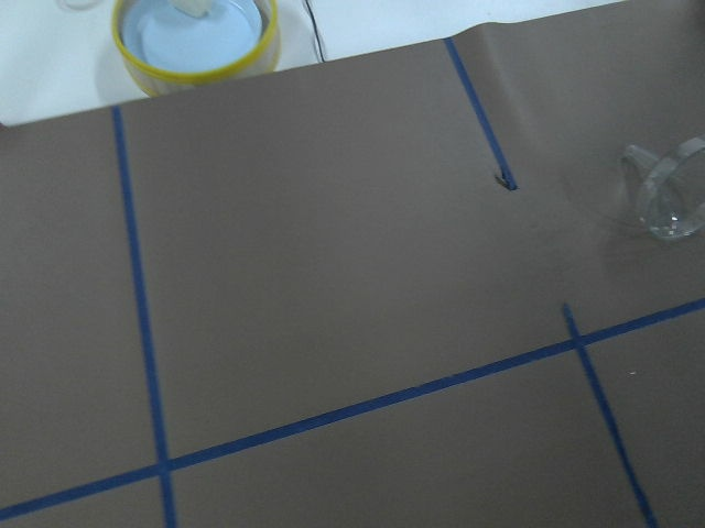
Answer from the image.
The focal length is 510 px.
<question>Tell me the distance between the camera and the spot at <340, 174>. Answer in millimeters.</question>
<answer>552 mm</answer>
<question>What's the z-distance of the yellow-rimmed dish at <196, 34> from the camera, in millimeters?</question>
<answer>600 mm</answer>
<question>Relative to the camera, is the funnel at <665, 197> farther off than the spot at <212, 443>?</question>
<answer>Yep</answer>
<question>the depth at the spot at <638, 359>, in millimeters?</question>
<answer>502 mm</answer>
